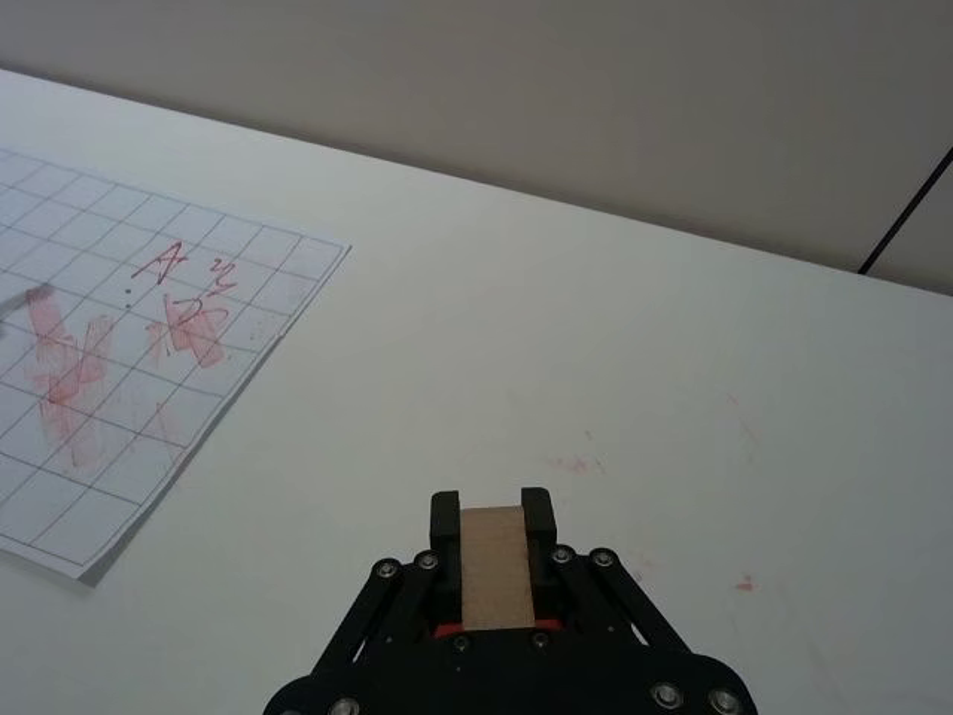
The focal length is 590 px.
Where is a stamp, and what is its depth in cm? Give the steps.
Pixel: (495, 566)
Edges: (462, 569), (529, 566)
Span in the image = sqrt((529 - 462)^2 + (569 - 566)^2) = 67 px
True span: about 1.7 cm
Distance = focal length * true span / span in the image = 590 * 1.7 / 67 = 15.0 cm
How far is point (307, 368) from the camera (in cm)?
28.2
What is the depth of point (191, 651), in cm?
20.5
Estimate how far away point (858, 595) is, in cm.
23.5
